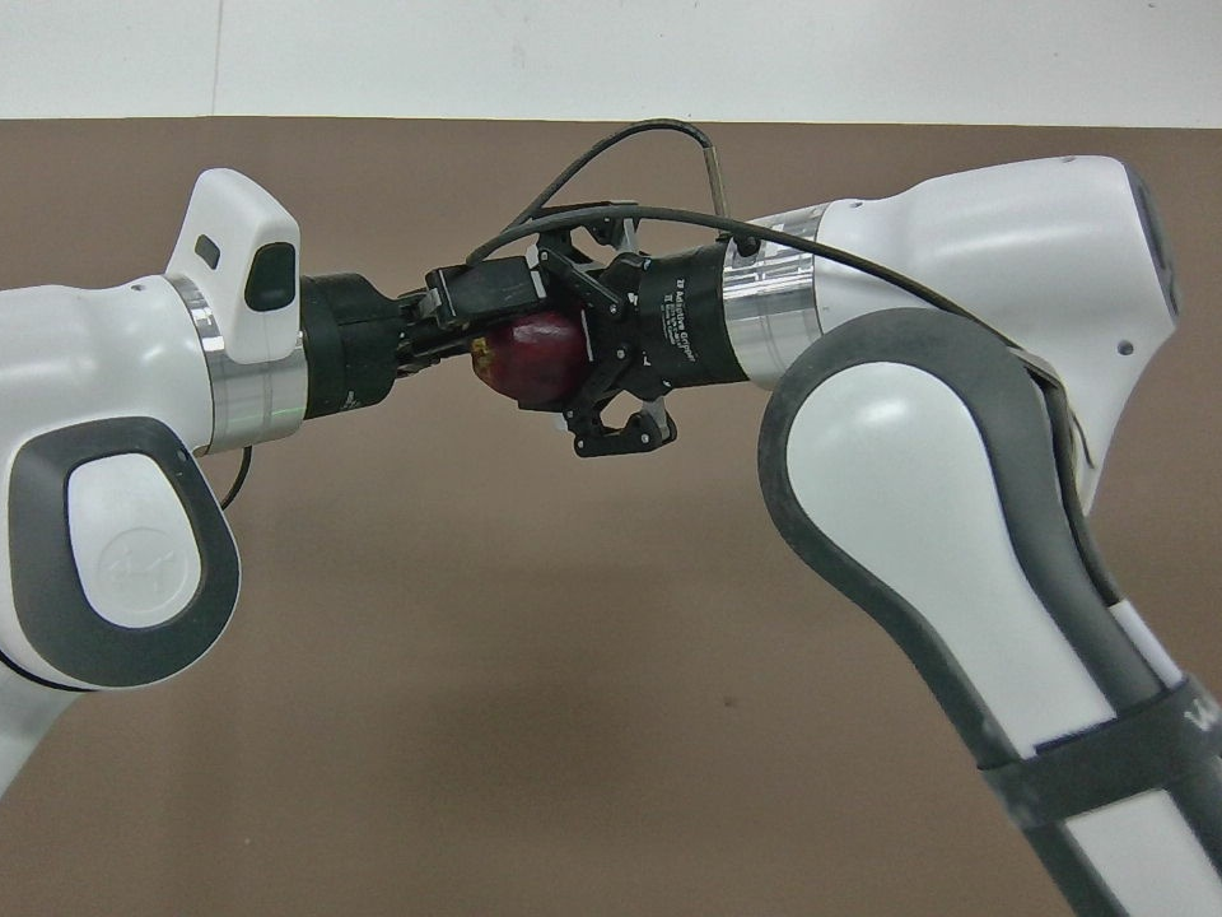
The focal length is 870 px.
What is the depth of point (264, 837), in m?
0.825
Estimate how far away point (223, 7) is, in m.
0.945
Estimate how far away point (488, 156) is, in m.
0.927
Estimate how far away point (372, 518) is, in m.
0.870
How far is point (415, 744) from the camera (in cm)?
84.4
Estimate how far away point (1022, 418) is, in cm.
27.6
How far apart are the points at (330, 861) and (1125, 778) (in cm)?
74.5
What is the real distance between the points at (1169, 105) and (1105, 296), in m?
0.805
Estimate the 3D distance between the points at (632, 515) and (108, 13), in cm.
78.4
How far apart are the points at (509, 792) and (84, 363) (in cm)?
61.0
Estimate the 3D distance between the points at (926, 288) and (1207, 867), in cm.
22.5
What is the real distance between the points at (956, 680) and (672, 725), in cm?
59.5
